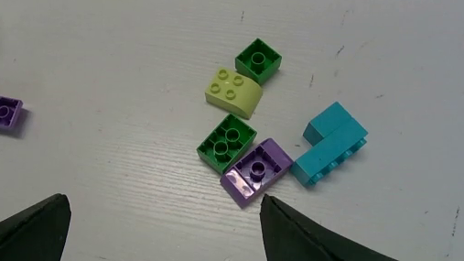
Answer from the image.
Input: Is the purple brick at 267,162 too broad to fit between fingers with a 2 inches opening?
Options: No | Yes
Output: No
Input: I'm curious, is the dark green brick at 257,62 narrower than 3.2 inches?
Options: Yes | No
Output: Yes
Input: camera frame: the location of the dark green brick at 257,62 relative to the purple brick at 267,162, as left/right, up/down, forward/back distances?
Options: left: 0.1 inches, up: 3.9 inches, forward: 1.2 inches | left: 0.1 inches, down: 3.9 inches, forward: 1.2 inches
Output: left: 0.1 inches, up: 3.9 inches, forward: 1.2 inches
